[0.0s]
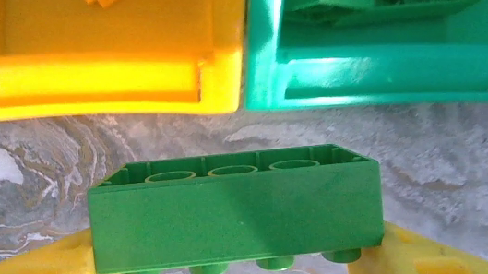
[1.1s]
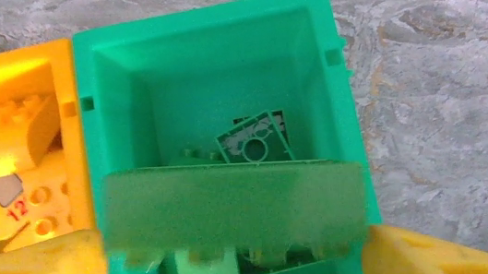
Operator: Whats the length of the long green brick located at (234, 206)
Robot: 5.5 centimeters
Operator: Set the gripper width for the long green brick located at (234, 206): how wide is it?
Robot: 1.7 centimeters
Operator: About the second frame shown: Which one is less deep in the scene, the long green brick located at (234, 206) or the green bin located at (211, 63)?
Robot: the long green brick
